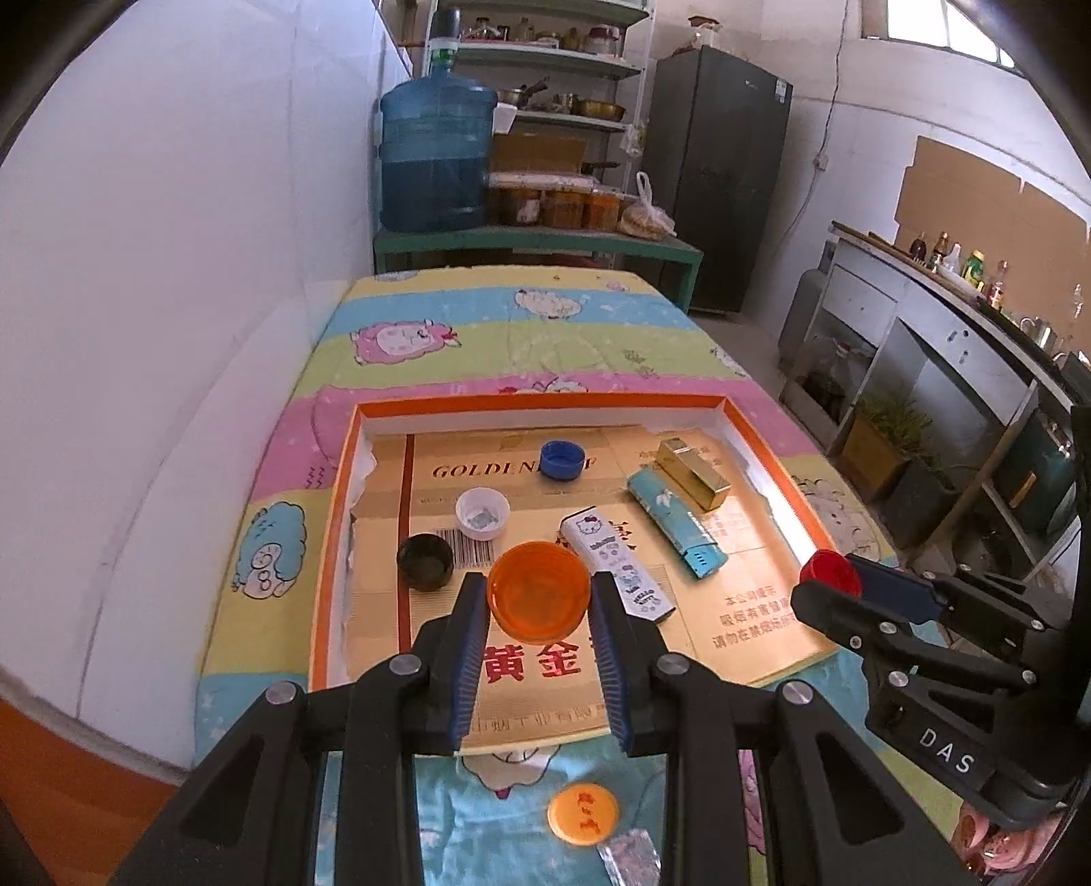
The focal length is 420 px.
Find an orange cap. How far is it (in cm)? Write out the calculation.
Position in the image: (538, 591)
Edge pixels: (539, 540), (539, 645)
Size in the image = 645 - 540 = 105 px
Physical size ≈ 3.1 cm
Distance = focal length * physical size / size in the image = 420 * 3.1 / 105 = 12.4 cm
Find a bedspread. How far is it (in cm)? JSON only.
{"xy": [491, 319], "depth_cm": 46.9}
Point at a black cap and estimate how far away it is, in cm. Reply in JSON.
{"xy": [425, 561], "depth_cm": 20.8}
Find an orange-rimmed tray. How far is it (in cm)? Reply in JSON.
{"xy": [545, 407], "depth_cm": 30.9}
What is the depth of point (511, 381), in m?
0.37
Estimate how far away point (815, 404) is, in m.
1.29
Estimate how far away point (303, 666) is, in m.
0.17
